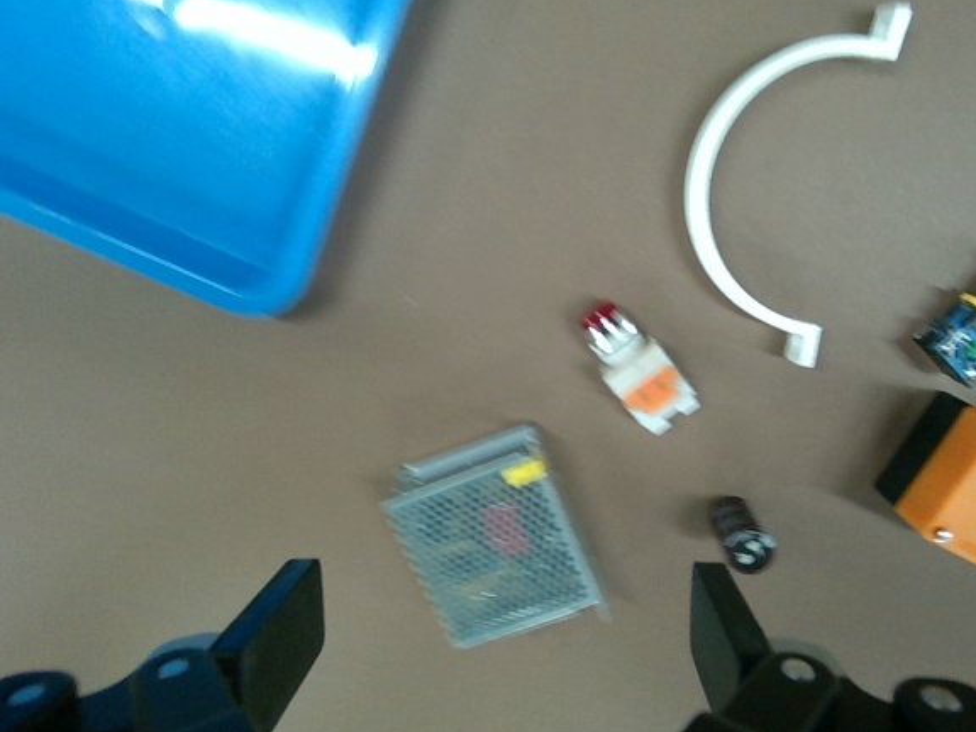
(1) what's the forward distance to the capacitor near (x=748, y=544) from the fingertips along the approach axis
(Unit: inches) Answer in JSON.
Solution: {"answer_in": 8.4}
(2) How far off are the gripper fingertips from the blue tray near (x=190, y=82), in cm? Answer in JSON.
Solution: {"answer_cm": 36.0}
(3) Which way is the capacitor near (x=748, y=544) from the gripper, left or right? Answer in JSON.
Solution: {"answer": "right"}
